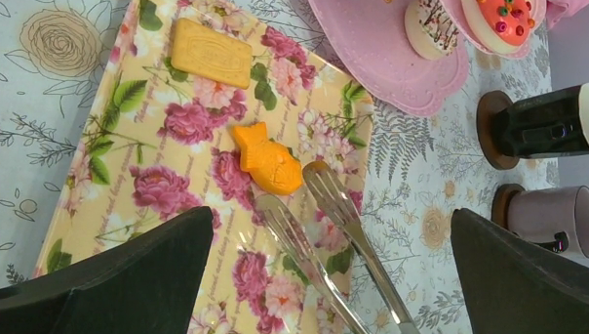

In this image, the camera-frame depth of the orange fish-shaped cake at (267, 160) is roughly 298 mm.
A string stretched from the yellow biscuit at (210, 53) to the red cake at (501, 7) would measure 215 mm.
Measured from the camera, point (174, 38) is 280 mm away.
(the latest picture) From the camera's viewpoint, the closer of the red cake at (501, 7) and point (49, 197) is point (49, 197).
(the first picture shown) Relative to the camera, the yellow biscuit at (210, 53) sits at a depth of 290 mm.
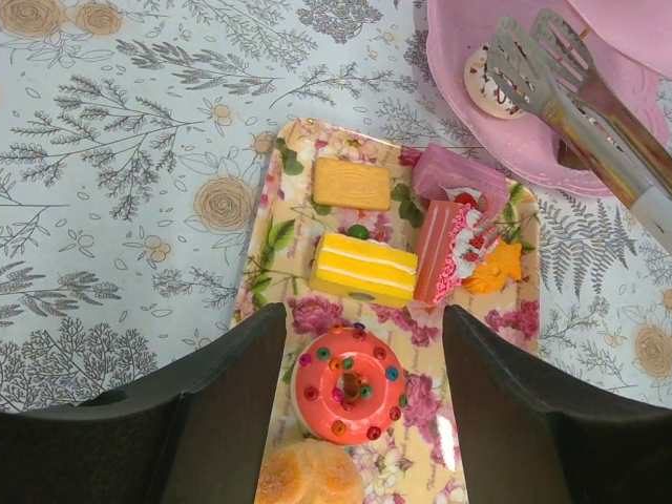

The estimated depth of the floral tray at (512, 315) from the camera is 332 mm.
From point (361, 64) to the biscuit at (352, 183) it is 117 mm.
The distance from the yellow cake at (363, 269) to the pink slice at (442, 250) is 55 mm.
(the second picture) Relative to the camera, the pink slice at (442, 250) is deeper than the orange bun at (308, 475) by 58 mm.
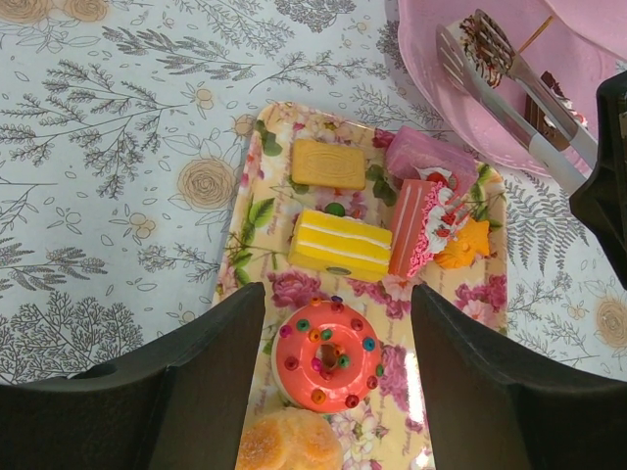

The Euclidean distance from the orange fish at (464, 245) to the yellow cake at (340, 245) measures 106 mm.
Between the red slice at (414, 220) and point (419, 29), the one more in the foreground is the red slice at (414, 220).
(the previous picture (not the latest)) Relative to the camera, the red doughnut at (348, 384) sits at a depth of 265 mm.
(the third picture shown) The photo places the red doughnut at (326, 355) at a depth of 254 mm.
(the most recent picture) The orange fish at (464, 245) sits 315 mm from the camera.
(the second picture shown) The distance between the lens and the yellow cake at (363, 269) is 283 mm.
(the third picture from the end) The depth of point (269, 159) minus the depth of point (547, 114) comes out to -156 mm.
